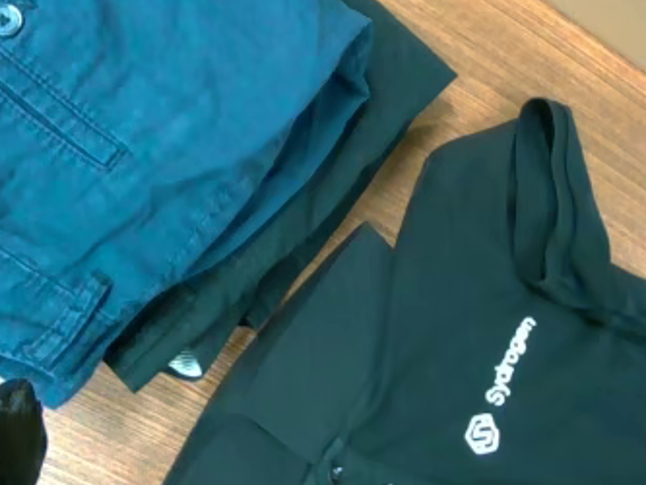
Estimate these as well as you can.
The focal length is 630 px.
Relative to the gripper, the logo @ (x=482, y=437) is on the right.
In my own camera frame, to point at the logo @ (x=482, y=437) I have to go down.
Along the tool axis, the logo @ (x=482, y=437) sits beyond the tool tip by 20.7 cm.
